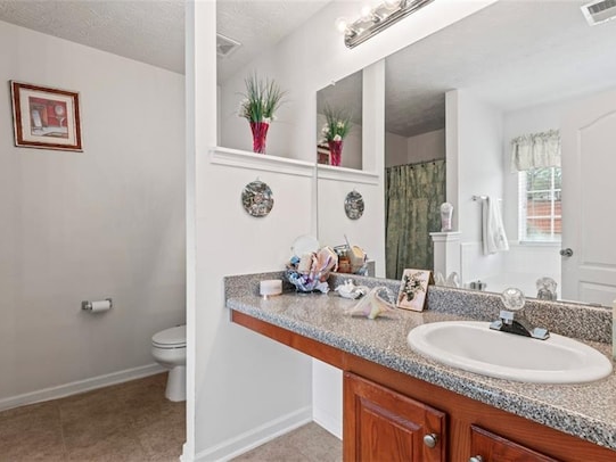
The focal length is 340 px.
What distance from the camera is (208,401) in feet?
5.51

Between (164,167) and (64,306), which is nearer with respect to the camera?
(64,306)

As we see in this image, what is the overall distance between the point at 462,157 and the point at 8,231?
108 inches

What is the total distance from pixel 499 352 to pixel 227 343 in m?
1.25

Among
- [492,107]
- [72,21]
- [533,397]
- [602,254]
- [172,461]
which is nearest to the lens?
[533,397]

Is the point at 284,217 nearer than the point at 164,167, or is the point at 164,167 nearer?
the point at 284,217

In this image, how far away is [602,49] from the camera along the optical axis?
106 centimetres

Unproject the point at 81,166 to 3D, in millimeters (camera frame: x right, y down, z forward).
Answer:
(-1658, -470, 2474)

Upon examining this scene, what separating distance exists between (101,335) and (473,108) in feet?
9.28

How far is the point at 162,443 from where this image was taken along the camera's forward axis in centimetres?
185

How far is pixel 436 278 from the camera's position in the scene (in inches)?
57.7

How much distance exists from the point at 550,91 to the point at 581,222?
1.51 ft

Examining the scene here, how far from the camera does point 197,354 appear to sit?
1.65 meters

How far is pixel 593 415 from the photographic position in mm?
592

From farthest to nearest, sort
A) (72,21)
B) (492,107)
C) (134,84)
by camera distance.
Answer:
(134,84)
(72,21)
(492,107)

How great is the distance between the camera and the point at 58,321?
2384 mm

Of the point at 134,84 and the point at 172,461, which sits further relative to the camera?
the point at 134,84

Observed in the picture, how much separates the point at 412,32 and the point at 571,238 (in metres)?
1.15

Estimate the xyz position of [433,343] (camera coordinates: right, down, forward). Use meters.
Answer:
(0.39, 0.35, 1.06)

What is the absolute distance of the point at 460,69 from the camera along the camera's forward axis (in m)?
1.44

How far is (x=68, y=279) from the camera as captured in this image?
7.94 ft

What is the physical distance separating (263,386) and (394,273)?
0.97m

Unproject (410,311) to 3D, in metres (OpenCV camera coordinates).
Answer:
(0.42, 0.33, 1.39)
